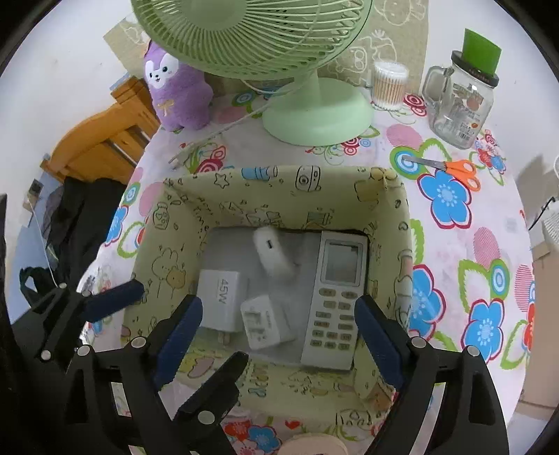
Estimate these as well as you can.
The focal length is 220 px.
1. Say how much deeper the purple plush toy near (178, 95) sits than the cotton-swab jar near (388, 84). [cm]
About 5.1 cm.
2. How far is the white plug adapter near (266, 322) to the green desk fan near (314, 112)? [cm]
About 27.4 cm.
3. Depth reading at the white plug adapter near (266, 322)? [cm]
About 15.4 cm.
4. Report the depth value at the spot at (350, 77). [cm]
About 29.6 cm.
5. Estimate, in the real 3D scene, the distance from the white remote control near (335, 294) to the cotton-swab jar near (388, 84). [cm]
About 30.4 cm.
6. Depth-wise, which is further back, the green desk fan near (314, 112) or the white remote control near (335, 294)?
The green desk fan.
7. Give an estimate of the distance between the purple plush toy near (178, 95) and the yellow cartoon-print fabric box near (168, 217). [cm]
About 25.8 cm.
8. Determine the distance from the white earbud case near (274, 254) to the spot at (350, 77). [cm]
About 35.2 cm.
